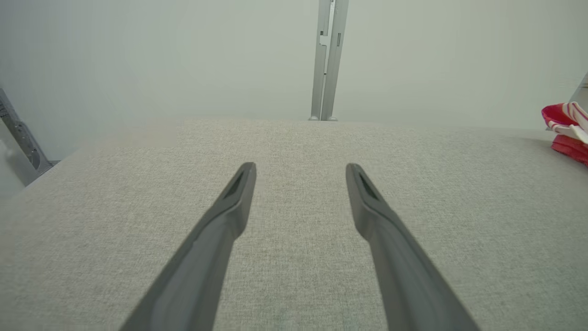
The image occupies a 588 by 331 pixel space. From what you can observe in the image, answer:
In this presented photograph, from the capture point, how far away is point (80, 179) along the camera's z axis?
0.281m

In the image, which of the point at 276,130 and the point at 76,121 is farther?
the point at 76,121

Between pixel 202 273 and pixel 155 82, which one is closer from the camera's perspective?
pixel 202 273

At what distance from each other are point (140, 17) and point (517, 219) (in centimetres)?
87.4

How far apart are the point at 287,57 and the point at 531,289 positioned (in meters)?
0.673

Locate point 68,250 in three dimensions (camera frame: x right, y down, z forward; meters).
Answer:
(-0.213, 0.091, 0.194)

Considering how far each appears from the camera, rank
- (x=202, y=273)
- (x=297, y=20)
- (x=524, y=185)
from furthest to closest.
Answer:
(x=297, y=20), (x=524, y=185), (x=202, y=273)

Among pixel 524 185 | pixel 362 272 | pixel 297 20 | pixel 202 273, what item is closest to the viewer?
pixel 202 273

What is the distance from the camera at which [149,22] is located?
0.591 m

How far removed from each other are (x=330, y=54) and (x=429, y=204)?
1.793 ft

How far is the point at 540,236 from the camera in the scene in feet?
0.720

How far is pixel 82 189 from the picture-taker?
0.866 ft

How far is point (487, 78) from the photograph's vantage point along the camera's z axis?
0.731 metres

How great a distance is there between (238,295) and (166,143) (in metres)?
0.281

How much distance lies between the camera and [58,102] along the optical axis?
0.692m

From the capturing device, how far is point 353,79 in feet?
2.326

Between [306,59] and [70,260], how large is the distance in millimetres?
659

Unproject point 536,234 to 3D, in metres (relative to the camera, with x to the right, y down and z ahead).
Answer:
(0.255, 0.086, 0.221)

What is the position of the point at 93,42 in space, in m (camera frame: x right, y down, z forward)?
(-0.583, -0.320, 0.606)

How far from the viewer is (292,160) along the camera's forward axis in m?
0.317

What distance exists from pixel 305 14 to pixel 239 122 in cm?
38.3

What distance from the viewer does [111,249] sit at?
0.644 feet
